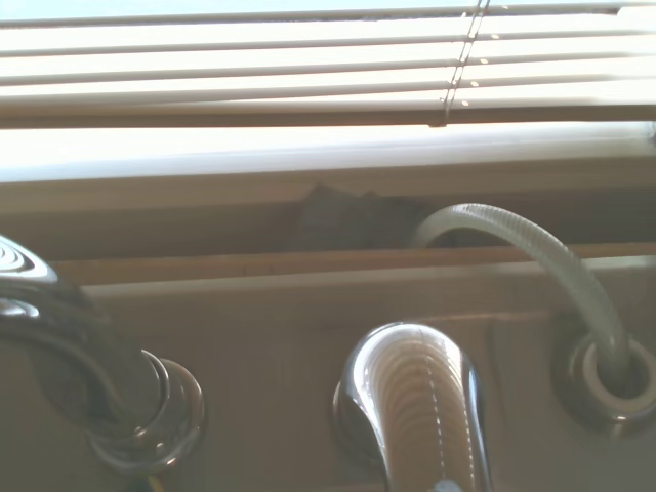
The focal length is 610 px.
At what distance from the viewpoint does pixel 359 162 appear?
416 millimetres

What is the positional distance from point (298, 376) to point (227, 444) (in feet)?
0.15

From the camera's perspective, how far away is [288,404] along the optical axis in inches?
11.45

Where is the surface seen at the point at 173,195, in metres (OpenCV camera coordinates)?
(-0.110, -0.037, 0.418)

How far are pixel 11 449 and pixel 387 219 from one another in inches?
10.55

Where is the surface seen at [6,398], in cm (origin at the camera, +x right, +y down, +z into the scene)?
(-15.7, 7.1, 29.5)

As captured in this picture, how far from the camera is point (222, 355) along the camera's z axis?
0.974 ft

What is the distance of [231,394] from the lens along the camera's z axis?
291mm

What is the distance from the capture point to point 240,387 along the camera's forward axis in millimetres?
292

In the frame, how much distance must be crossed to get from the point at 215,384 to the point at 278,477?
51 mm

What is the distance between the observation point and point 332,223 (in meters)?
0.44

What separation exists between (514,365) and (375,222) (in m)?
0.17

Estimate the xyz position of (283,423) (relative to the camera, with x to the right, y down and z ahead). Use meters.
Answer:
(-0.025, 0.081, 0.288)

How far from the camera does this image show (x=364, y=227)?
44.3 cm

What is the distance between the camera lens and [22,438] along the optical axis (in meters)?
0.29

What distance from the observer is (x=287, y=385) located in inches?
11.58
